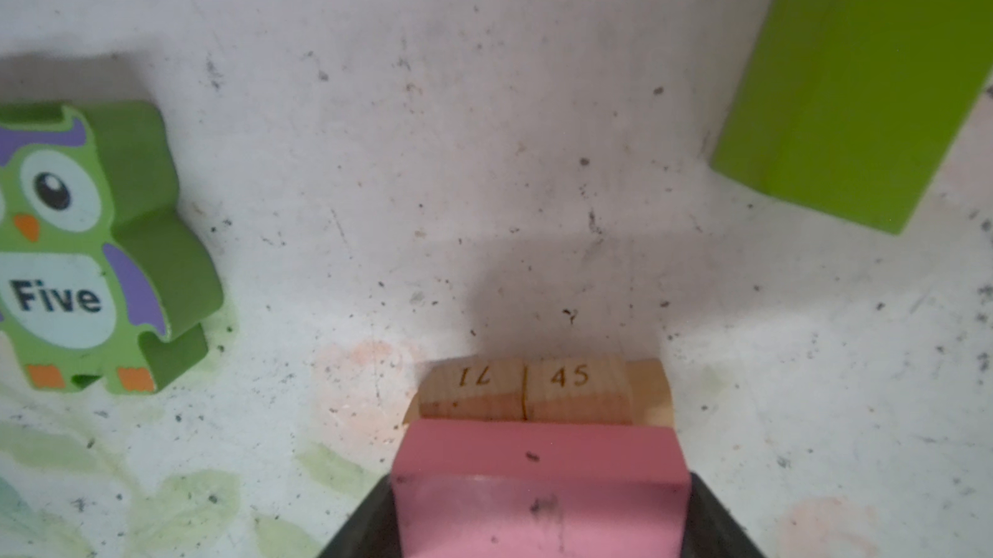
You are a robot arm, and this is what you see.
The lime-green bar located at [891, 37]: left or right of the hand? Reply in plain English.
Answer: To bring the tool in line with the lime-green bar located at [891, 37], nudge it right.
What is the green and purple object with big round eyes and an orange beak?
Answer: A toy owl
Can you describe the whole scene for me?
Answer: A gripper holds a pink block above a pale, speckled surface with faint colored patches, partly covering a wooden piece marked with numbers. A green owl toy with a word on its belly lies on the left. A plain green block is at the upper right.
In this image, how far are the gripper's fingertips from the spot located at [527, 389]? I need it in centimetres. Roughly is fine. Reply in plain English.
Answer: From the end effector fingertips to the spot located at [527, 389] it is 2 centimetres.
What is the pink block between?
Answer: The dark gripper fingers
